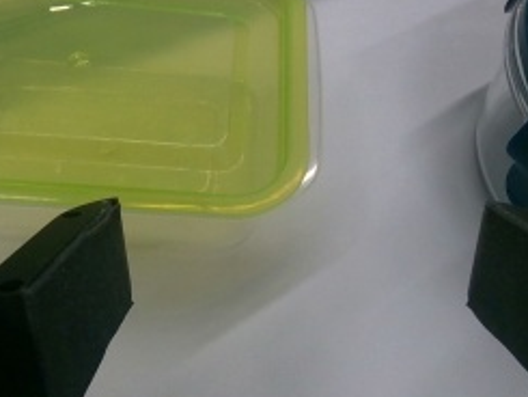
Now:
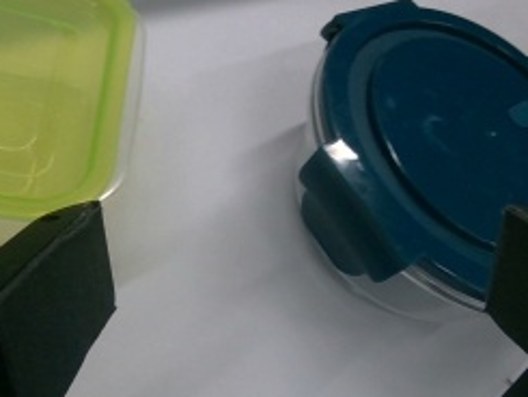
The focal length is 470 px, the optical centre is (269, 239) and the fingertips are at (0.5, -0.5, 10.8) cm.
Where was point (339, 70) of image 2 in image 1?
out of view
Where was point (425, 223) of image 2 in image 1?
out of view
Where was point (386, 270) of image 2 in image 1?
out of view
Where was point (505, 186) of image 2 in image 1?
out of view
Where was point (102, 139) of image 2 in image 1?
[294, 127]
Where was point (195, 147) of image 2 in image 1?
[363, 130]
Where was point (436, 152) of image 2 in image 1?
out of view
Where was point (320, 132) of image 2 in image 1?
out of view
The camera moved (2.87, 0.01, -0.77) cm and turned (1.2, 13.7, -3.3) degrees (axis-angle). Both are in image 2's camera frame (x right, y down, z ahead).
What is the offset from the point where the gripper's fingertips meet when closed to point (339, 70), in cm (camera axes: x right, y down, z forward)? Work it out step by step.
In image 1: out of view, so can't triangulate
Estimated depth ≈ 18.2 cm
Right of the camera = (x − centre x) × depth ÷ focal length = (339 − 269) × 18.2 ÷ 470 = 2.7 cm
Down from the camera = (y − centre y) × depth ÷ focal length = (70 − 239) × 18.2 ÷ 470 = -6.5 cm
Offset = (right, down, depth) − fingertips = (2.7, -6.5, 18.2) − (0.5, -0.5, 10.8) = (2.2, -6.0, 7.4) cm
Would closing now pinch that exact spot? no
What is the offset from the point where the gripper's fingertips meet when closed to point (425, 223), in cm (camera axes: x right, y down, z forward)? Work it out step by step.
In image 1: out of view, so can't triangulate
Estimated depth ≈ 16.0 cm
Right of the camera = (x − centre x) × depth ÷ focal length = (425 − 269) × 16.0 ÷ 470 = 5.3 cm
Down from the camera = (y − centre y) × depth ÷ focal length = (223 − 239) × 16.0 ÷ 470 = -0.5 cm
Offset = (right, down, depth) − fingertips = (5.3, -0.5, 16.0) − (0.5, -0.5, 10.8) = (4.8, 0.0, 5.2) cm
Would closing now pinch that exact spot? no
